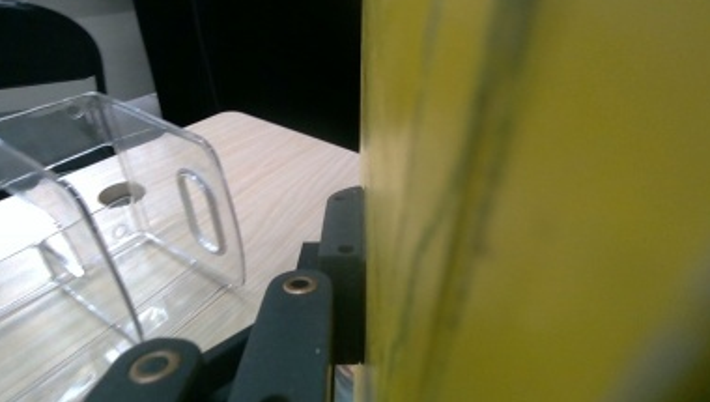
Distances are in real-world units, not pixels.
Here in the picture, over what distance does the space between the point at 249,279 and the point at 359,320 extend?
0.961 ft

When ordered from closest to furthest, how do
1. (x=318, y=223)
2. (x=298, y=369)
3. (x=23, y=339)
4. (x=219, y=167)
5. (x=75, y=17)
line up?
(x=298, y=369)
(x=219, y=167)
(x=23, y=339)
(x=318, y=223)
(x=75, y=17)

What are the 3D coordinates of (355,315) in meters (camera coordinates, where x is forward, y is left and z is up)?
(0.094, 0.000, -0.026)

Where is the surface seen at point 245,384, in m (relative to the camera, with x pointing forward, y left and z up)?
(0.060, 0.016, -0.027)

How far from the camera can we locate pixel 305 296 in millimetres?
79

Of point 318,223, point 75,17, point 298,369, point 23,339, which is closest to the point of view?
point 298,369

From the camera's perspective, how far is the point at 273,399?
0.058 m

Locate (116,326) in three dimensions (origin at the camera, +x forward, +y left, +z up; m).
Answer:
(0.308, 0.181, -0.095)

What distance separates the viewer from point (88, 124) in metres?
0.313

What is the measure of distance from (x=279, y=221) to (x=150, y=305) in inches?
5.93

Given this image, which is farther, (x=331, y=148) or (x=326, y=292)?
(x=331, y=148)

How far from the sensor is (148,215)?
1.226 ft

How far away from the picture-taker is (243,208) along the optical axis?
0.452 metres

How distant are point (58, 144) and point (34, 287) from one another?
0.128 meters

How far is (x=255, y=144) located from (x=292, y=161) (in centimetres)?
7.1

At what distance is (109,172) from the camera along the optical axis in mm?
487

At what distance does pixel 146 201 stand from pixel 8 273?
13.0 centimetres

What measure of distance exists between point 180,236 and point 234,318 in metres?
0.090

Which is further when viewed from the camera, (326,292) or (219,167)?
(219,167)

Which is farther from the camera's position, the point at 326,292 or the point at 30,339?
the point at 30,339

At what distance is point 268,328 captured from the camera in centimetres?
7.1

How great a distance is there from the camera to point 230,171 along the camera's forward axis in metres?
0.511

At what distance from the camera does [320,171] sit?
0.530 metres
